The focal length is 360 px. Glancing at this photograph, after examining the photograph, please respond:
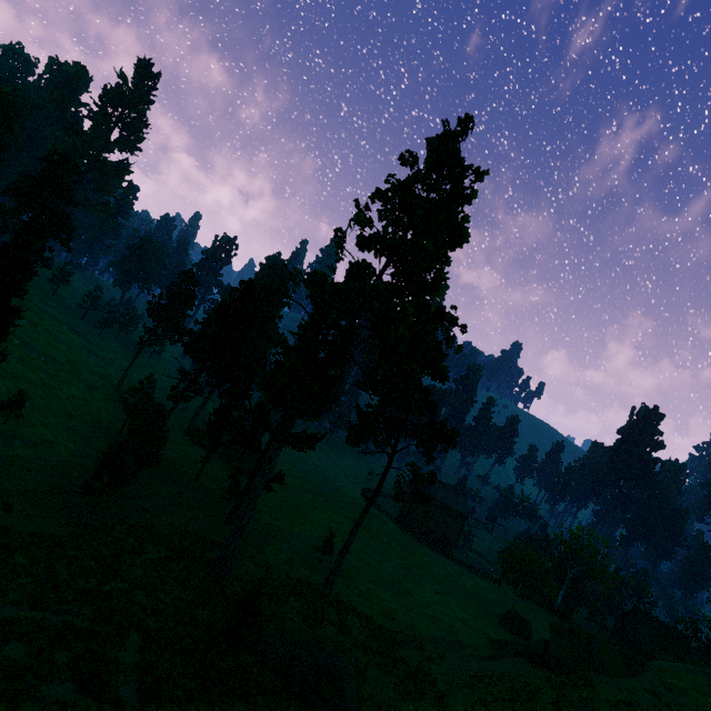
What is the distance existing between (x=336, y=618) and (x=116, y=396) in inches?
2017

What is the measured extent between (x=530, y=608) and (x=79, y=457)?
229ft

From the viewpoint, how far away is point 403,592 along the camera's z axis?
4297cm

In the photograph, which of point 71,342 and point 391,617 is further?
point 71,342

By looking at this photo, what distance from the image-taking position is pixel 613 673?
2591cm

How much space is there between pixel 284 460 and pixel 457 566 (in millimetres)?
38567

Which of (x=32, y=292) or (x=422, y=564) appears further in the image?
(x=32, y=292)

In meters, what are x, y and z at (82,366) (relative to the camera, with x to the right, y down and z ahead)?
(-46.01, 1.78, 59.97)

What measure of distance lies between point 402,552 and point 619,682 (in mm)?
36377

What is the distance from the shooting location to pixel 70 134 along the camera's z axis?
78.9 meters

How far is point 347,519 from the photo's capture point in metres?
60.4

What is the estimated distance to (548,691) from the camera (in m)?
23.0

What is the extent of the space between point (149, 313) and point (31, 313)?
2086 cm

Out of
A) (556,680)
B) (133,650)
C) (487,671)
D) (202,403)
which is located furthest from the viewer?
(202,403)

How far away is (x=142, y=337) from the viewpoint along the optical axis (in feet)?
206

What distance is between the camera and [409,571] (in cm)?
5256

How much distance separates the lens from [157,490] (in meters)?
37.1

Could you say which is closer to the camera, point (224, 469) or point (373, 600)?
point (373, 600)

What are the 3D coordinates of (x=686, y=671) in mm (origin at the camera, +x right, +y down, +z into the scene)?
(25973, 24838, 27938)

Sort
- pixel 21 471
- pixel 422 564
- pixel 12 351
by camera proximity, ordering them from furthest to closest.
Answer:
pixel 422 564 > pixel 12 351 > pixel 21 471

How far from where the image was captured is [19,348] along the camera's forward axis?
164 ft

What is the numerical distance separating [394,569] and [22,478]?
44.0m

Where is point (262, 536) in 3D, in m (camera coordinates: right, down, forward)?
(-10.76, 20.93, 41.22)
